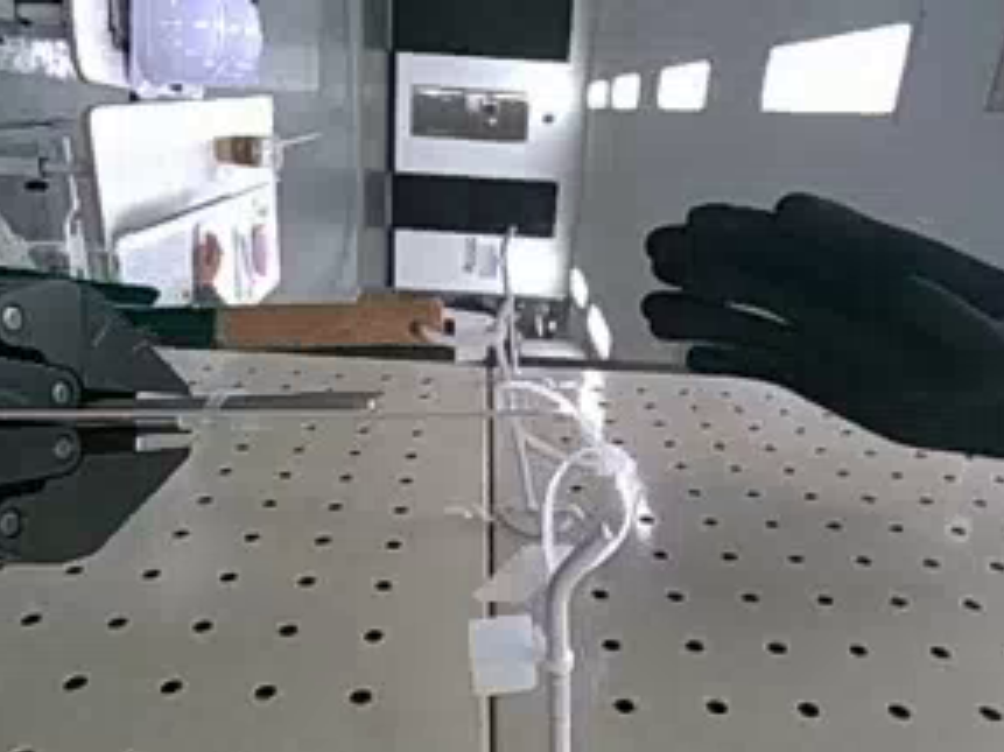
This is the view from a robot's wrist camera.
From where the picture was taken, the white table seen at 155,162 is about 155 cm away.
